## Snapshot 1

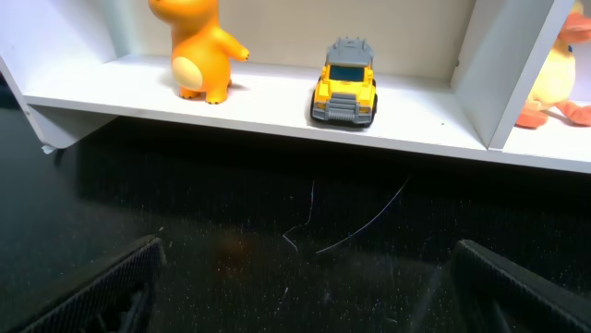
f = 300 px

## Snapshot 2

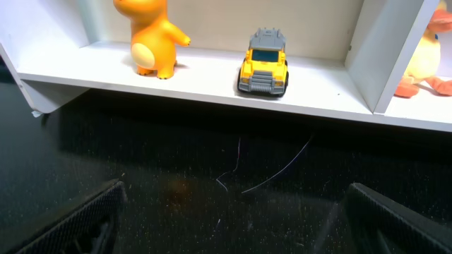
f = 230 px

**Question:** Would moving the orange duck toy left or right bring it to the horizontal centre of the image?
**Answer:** Right

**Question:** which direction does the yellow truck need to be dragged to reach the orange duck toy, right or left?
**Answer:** Left

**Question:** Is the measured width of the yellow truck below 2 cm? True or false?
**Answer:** False

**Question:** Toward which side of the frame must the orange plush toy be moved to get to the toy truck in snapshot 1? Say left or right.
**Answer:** Right

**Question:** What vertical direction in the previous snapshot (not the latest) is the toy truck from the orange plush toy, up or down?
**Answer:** Down

